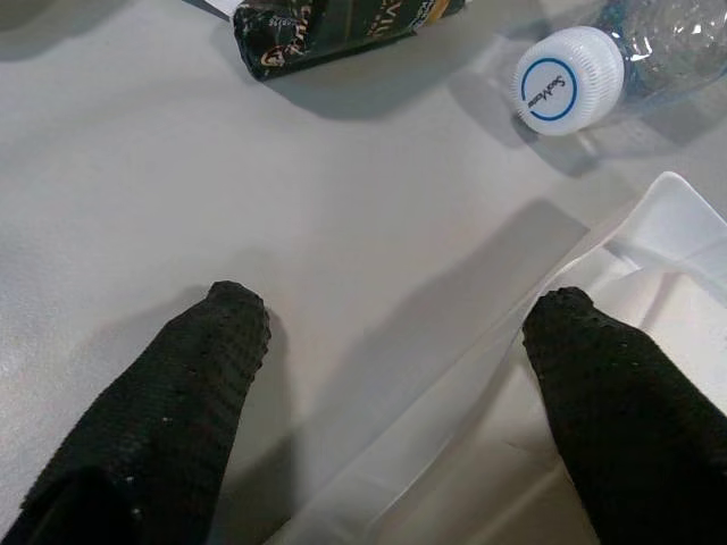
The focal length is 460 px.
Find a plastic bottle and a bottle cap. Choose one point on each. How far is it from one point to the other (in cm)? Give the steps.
Plastic bottle: pixel (637, 53), depth ≈ 15.6 cm
Bottle cap: pixel (569, 76), depth ≈ 13.9 cm
Offset across the image ≈ 3.4 cm
Depth offset = 15.6 - 13.9 = 1.7 cm
Distance = sqrt(offset across the image^2 + depth offset^2) = sqrt(3.4^2 + 1.7^2) = 3.8 cm
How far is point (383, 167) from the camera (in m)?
0.132
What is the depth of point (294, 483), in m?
0.087
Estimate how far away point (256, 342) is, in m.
0.085
